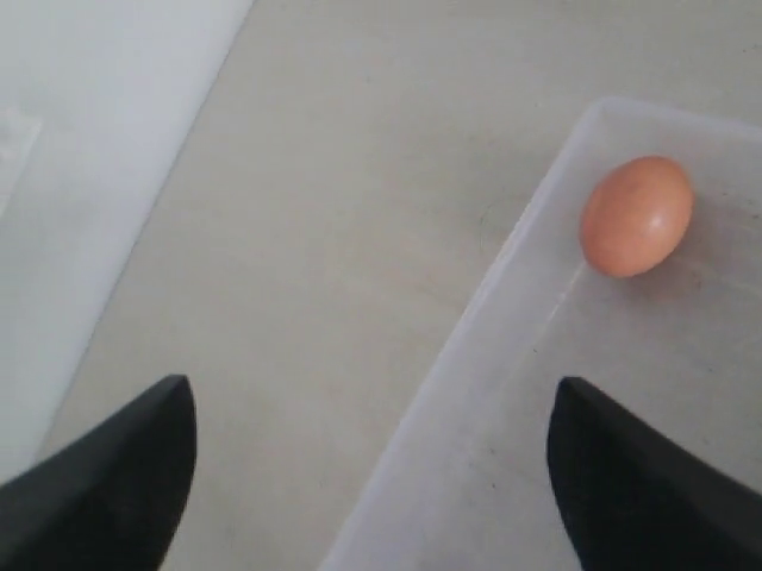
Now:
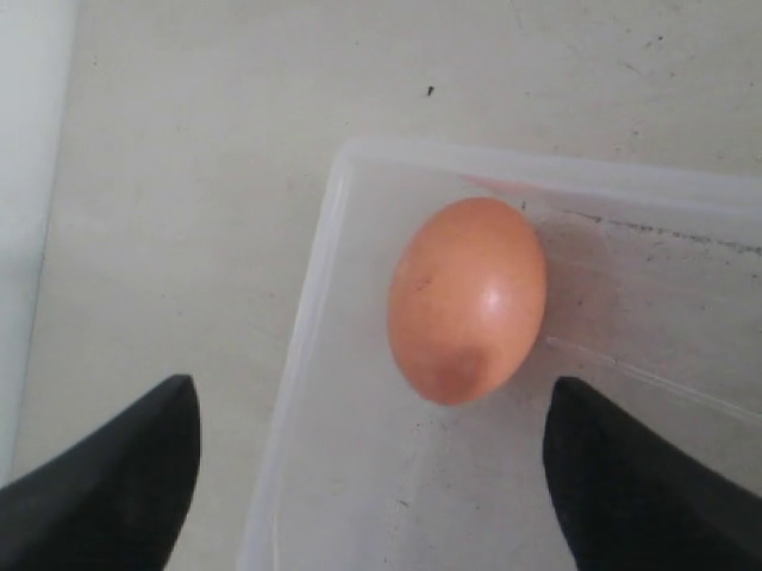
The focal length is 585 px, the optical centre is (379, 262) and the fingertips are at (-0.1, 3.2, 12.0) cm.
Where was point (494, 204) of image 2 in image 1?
[670, 162]
